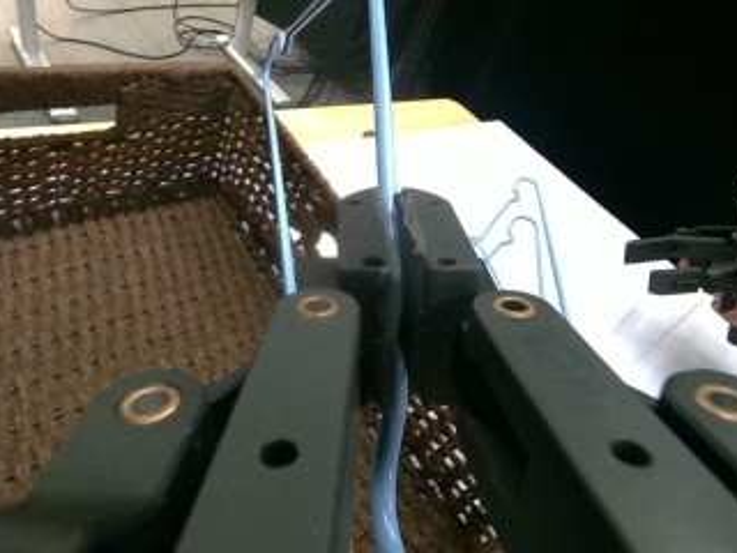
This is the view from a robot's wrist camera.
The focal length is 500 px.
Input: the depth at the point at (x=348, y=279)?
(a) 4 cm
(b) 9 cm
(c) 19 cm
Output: (b) 9 cm
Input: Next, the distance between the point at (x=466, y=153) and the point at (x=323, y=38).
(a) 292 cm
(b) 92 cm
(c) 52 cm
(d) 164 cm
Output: (d) 164 cm
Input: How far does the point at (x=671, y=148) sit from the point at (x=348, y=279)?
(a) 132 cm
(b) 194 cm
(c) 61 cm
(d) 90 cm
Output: (a) 132 cm
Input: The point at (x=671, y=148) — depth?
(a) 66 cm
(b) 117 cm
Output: (b) 117 cm
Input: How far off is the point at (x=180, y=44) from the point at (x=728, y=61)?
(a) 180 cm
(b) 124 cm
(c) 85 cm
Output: (a) 180 cm
